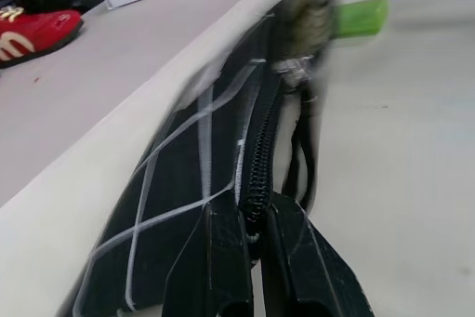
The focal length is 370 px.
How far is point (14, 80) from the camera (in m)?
0.53
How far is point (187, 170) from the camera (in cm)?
12.6
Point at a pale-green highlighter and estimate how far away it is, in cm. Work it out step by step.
Pixel: (360, 16)
Endpoints: (361, 0), (363, 37)
Size in the image = √((363 − 361)² + (37 − 0)²) = 37 px
Physical size ≈ 2.9 cm
Distance from the camera = focal length × physical size ÷ size in the image = 370 × 2.9 ÷ 37 = 29.0 cm
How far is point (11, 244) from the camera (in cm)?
23.9
